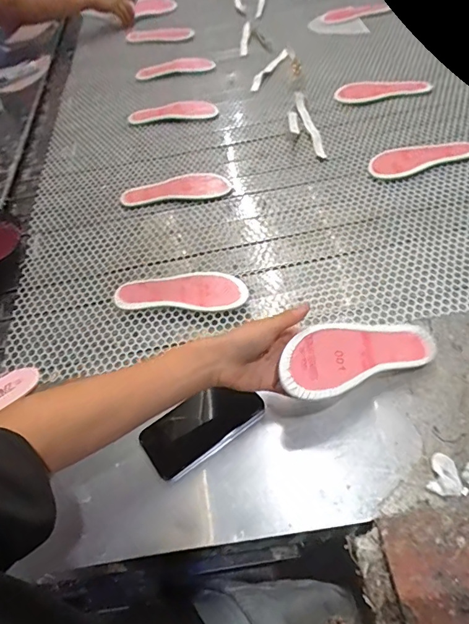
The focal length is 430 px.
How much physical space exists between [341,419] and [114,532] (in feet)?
1.015

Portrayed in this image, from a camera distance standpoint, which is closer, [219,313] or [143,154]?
[219,313]

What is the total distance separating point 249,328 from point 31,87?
112.8 cm

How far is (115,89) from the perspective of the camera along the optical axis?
4.082 ft

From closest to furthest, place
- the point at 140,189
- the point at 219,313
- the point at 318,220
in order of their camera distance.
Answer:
1. the point at 219,313
2. the point at 318,220
3. the point at 140,189

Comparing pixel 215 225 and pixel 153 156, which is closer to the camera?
pixel 215 225

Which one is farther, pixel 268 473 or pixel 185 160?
pixel 185 160

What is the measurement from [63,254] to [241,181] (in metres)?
0.401

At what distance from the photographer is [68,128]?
1129 mm

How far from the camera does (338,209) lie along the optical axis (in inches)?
33.08

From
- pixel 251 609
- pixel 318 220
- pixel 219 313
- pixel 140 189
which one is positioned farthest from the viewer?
pixel 140 189

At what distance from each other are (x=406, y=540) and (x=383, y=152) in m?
0.755

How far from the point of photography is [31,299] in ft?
2.703

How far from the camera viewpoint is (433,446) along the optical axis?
519 mm

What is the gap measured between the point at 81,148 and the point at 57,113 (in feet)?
0.811

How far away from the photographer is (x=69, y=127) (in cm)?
113.3

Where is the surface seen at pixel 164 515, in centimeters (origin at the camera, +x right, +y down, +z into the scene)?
(-8.2, 24.1, 50.7)

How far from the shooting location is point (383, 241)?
0.776 m

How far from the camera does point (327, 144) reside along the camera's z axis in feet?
3.134

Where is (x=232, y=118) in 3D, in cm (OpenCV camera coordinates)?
(-0.5, -48.4, 107.2)

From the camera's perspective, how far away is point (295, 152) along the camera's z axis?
3.154 feet

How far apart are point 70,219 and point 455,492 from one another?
2.802ft

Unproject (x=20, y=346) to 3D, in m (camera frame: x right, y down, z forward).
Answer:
(-0.389, 0.062, 0.780)
